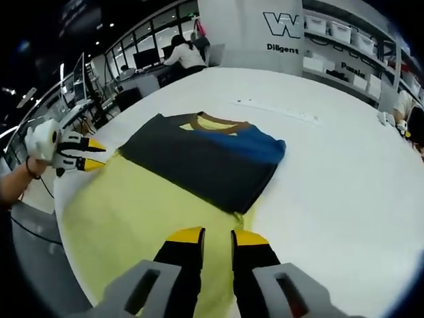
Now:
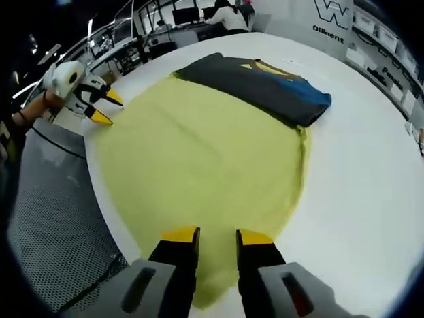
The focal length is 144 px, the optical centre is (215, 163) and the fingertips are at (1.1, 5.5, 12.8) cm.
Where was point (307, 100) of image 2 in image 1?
[252, 161]
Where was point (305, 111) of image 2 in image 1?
[249, 181]
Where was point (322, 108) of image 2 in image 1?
[272, 168]
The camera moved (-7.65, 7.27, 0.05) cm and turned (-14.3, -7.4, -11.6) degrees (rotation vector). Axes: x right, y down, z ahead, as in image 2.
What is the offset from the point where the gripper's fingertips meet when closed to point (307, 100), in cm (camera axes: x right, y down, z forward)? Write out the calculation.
Same point in image 1: (252, 161)
Lens distortion: too large to triangulate
Estimated depth: about 20.1 cm
Right of the camera: about 16.6 cm
Down from the camera: about -11.4 cm
From the fingertips = (right, down, depth) - fingertips = (16.6, -11.4, 20.1) - (1.1, 5.5, 12.8) = (15.5, -16.9, 7.3) cm
If I closed now, would that point be between the fingertips? no
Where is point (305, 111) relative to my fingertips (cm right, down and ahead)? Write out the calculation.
Same point in image 1: (249, 181)
Lens distortion: too large to triangulate
Estimated depth: about 18.2 cm
Right of the camera: about 14.1 cm
Down from the camera: about -8.2 cm
From the fingertips = (right, down, depth) - fingertips = (14.1, -8.2, 18.2) - (1.1, 5.5, 12.8) = (13.0, -13.7, 5.4) cm
If I closed now, would that point be between the fingertips? no
